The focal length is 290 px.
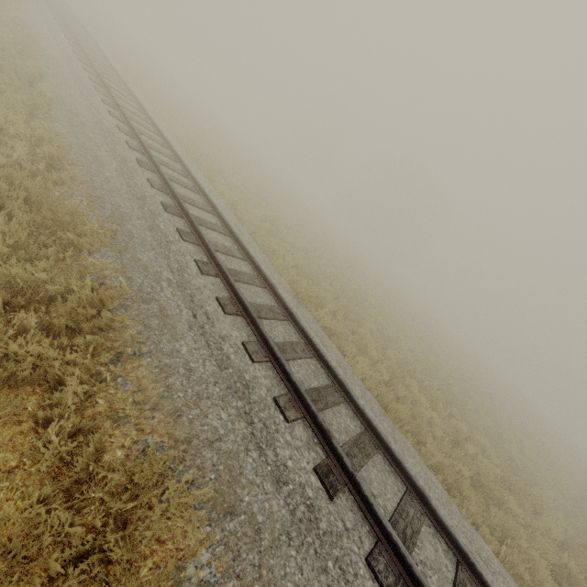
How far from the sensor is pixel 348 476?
4125 millimetres

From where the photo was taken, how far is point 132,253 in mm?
5059

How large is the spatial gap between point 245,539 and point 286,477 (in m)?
0.89

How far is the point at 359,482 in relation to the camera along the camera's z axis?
4.01 meters

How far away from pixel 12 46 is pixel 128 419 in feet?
40.1

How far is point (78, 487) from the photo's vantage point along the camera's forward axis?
272 cm

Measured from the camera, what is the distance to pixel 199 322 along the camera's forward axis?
4855mm

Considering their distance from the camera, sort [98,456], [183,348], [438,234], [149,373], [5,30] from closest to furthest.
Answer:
[98,456] < [149,373] < [183,348] < [5,30] < [438,234]

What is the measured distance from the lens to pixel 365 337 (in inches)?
440

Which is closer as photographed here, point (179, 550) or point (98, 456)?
point (179, 550)

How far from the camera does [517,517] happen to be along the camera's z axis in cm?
855

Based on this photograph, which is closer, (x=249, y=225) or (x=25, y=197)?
(x=25, y=197)

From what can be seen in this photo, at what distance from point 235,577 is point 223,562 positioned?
155 millimetres

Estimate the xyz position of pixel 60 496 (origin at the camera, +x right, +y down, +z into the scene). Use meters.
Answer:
(-1.90, 1.66, 2.39)

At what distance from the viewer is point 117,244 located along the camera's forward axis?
5.01 m

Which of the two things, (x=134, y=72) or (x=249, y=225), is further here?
(x=134, y=72)

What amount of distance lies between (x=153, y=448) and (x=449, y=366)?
2039 cm

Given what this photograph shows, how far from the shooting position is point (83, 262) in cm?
457

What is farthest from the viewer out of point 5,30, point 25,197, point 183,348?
point 5,30

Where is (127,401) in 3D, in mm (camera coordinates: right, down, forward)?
(-1930, 1249, 3402)

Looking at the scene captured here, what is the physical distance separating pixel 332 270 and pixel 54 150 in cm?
1252

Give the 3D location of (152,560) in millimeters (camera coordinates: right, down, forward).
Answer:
(-1247, 2368, 2600)
